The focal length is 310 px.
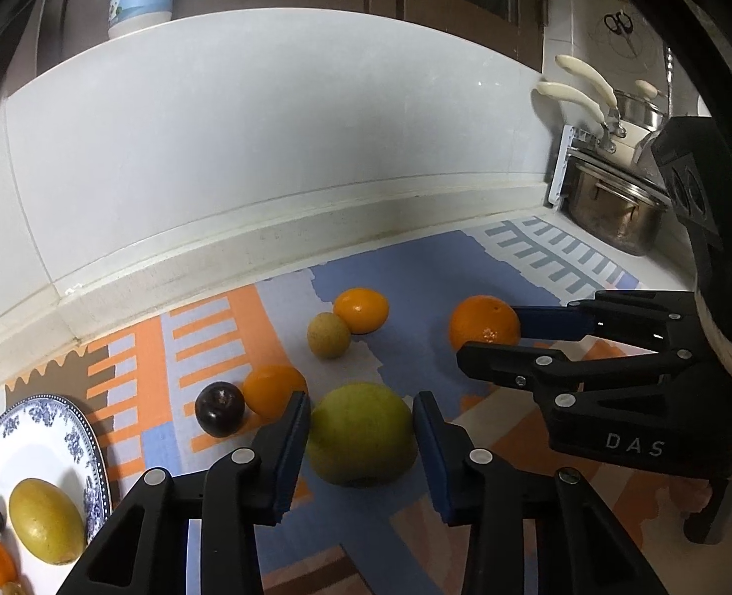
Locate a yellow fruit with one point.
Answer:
(46, 519)

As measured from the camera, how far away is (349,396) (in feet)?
0.36

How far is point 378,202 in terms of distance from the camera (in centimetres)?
31.2

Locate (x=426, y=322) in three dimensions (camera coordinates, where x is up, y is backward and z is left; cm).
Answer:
(-1.8, -22.6, -4.6)

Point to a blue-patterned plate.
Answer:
(51, 431)

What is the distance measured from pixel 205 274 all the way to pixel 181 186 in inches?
3.29

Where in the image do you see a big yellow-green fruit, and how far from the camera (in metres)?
[361, 435], 0.103 metres

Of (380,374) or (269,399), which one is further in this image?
(380,374)

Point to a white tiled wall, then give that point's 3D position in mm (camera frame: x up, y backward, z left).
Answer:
(265, 132), at (143, -226, 84)

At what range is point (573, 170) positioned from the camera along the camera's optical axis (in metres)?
0.42

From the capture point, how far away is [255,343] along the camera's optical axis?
20.5 cm

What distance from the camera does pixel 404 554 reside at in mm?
100

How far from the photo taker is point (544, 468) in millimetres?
130

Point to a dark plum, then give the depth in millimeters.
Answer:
(219, 410), 135 millimeters

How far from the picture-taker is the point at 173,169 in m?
0.20

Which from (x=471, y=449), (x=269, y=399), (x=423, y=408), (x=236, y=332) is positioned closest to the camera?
(x=471, y=449)

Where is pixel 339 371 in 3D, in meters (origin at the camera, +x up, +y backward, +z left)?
(-0.046, -0.189, 0.017)

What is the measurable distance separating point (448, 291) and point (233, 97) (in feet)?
0.81

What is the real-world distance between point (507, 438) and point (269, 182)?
27.1cm

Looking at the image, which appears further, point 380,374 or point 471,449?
point 380,374

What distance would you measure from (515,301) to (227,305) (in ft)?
0.81

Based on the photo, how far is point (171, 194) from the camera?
209mm

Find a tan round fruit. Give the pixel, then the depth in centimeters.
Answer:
(329, 335), 18.5 centimeters
